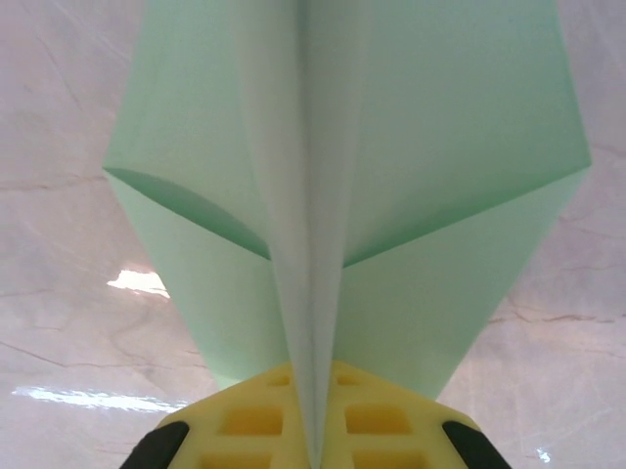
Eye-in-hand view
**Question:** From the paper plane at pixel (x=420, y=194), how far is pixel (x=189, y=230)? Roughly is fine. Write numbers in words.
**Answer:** five centimetres

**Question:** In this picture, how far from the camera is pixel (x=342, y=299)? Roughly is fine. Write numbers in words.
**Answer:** nine centimetres

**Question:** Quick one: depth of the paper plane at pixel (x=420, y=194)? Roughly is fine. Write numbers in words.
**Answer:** nine centimetres

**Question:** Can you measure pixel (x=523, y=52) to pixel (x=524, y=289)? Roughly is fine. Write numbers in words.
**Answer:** five centimetres

